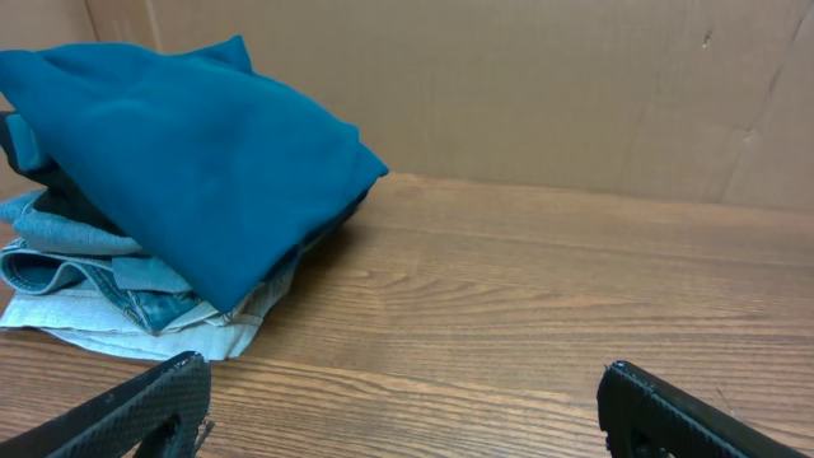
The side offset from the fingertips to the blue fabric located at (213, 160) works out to 12.4 cm left.
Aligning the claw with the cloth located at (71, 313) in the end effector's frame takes 24.9 cm left and 11.5 cm down.
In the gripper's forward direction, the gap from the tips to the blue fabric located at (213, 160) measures 18.1 cm.
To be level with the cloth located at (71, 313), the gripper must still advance 17.2 cm.
